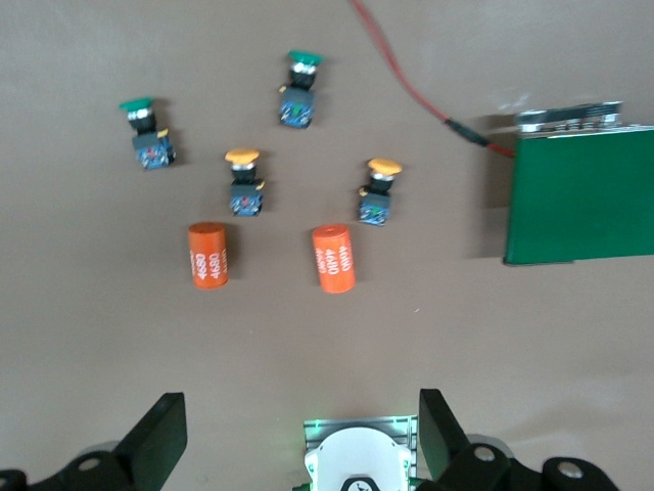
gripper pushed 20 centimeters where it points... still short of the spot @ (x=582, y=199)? yes
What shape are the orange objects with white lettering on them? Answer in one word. Cylindrical
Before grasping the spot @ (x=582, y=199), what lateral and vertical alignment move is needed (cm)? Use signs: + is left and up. [-29.4, 9.4]
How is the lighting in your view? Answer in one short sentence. The lighting is fairly even, with soft shadows beside the objects.
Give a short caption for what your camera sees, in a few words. Small parts scattered on a grey surface
